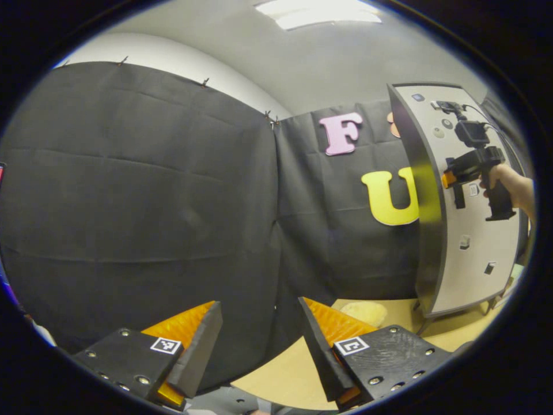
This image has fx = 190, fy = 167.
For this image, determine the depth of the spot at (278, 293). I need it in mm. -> It's roughly 1050 millimeters from the lens.
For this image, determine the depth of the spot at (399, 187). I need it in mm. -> It's roughly 828 millimeters from the lens.
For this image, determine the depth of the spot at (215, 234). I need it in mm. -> It's roughly 761 millimeters from the lens.
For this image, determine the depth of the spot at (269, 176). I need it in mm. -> It's roughly 1158 millimeters from the lens.
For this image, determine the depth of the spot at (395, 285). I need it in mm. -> It's roughly 757 millimeters from the lens.
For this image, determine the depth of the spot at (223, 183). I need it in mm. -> It's roughly 854 millimeters from the lens.
